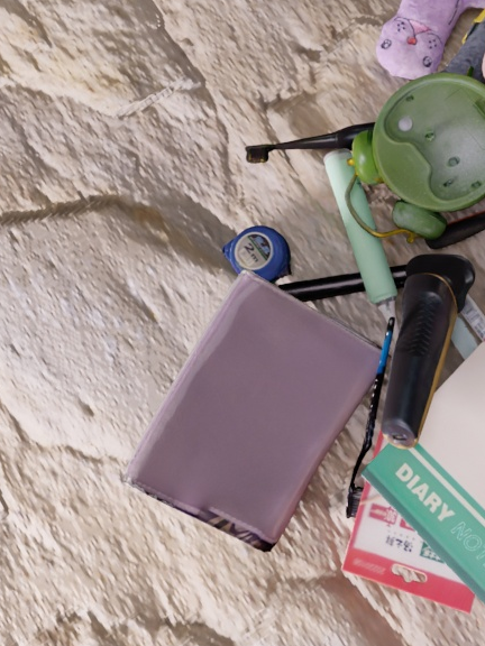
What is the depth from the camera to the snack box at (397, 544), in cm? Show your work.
Edge pixels: (344, 554), (475, 597)
Actual span across the view ~ 11.3 cm
Span in pixels = sqrt((475 - 344)**2 + (597 - 554)**2) = 138 px
Focal length ~ 1030 px
Distance = focal length * actual span / span in pixels = 1030 * 11.3 / 138 = 84.3 cm
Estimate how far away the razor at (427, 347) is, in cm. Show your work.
Edge pixels: (454, 254), (388, 439)
Actual span across the view ~ 16.0 cm
Span in pixels = sqrt((454 - 388)**2 + (439 - 254)**2) = 196 px
Distance = focal length * actual span / span in pixels = 1030 * 16.0 / 196 = 84.1 cm
